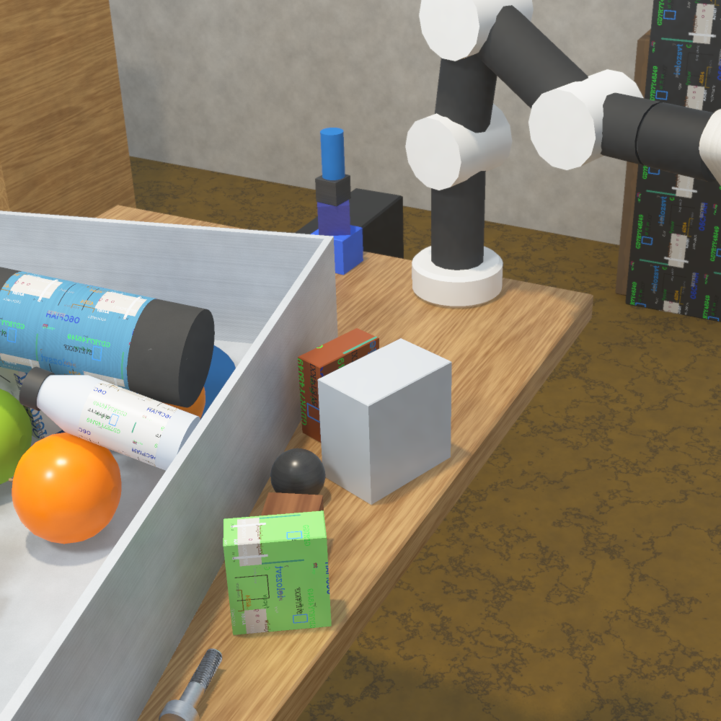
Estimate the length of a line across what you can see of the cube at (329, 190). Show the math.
Actual span ≈ 3.6 cm
Opposite edges: (316, 191), (350, 190)
Span in pixels = √((350 − 316)² + (191 − 190)²) = 34 px
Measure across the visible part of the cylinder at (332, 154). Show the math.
Actual span ≈ 5.4 cm
Opposite edges: (331, 127), (333, 179)
Span in pixels = √((333 − 331)² + (179 − 127)²) = 52 px
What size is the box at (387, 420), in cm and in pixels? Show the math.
Actual span ≈ 11.6 cm
Opposite edges: (383, 347), (391, 492)
Span in pixels = √((391 − 383)² + (492 − 347)²) = 145 px
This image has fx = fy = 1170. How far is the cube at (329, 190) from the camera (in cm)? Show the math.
Distance = focal length × actual span ÷ span in pixels = 1170 × 3.6 ÷ 34 = 123.9 cm
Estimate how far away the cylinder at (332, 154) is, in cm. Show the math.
Distance = focal length × actual span ÷ span in pixels = 1170 × 5.4 ÷ 52 = 121.5 cm
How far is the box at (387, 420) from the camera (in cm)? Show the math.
Distance = focal length × actual span ÷ span in pixels = 1170 × 11.6 ÷ 145 = 93.6 cm
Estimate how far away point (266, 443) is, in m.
0.933
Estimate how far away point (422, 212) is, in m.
3.742
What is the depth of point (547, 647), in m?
2.033
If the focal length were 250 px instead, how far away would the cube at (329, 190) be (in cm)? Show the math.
Distance = focal length × actual span ÷ span in pixels = 250 × 3.6 ÷ 34 = 26.5 cm
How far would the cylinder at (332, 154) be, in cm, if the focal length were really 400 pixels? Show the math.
Distance = focal length × actual span ÷ span in pixels = 400 × 5.4 ÷ 52 = 41.5 cm
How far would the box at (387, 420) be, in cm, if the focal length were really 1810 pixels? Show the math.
Distance = focal length × actual span ÷ span in pixels = 1810 × 11.6 ÷ 145 = 144.8 cm
